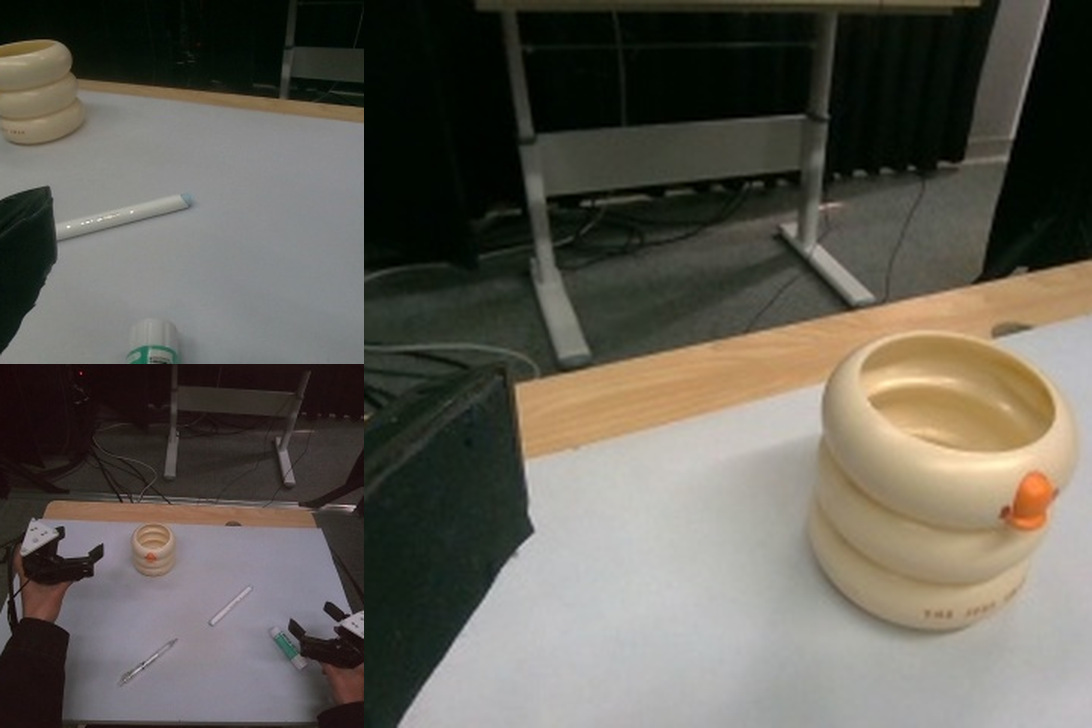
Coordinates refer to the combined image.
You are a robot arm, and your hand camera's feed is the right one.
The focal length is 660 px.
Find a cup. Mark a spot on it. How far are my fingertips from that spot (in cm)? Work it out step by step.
Where the fingertips would meet: at (842, 403), depth ≈ 11.2 cm
Cup: at (945, 480), depth ≈ 23.2 cm
Ahead = object depth - fingertip depth = 23.2 - 11.2 = 12.0 cm
Right of the fingertips ≈ 4.8 cm
Down from the fingertips ≈ 3.5 cm
Total distance = √(ahead² + right² + down²) = √(12.0² + 4.8² + 3.5²) = 13.4 cm
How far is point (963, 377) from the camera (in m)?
0.305
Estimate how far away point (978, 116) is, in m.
2.613
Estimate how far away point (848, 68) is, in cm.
218.7
